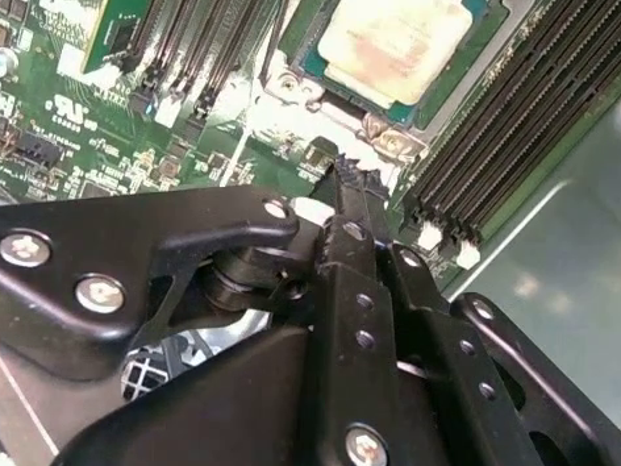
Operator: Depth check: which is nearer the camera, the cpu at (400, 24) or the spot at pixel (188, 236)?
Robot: The spot at pixel (188, 236)
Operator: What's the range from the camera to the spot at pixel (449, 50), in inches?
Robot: 7.1 in
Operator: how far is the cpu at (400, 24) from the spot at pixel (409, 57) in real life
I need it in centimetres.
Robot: 1.2 cm
